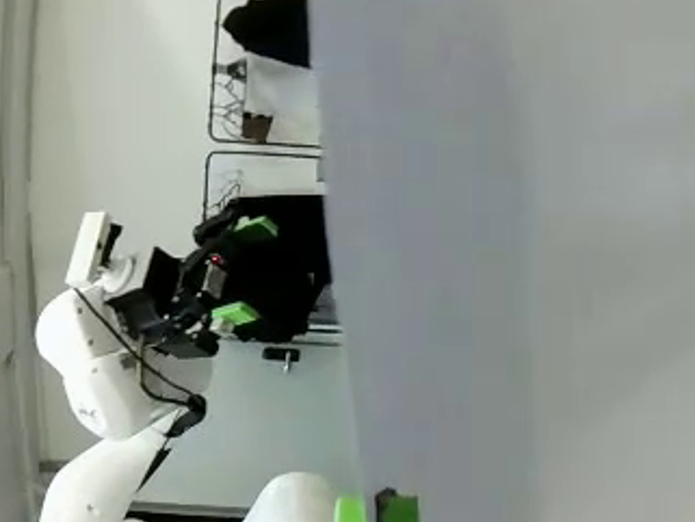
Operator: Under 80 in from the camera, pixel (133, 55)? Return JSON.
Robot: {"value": false}
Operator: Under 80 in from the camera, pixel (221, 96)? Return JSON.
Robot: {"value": false}
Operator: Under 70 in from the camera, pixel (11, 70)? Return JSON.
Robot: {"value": false}
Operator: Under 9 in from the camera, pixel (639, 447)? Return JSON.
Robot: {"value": true}
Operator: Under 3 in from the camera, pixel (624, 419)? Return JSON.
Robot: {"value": false}
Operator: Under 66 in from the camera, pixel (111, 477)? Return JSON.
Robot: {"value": true}
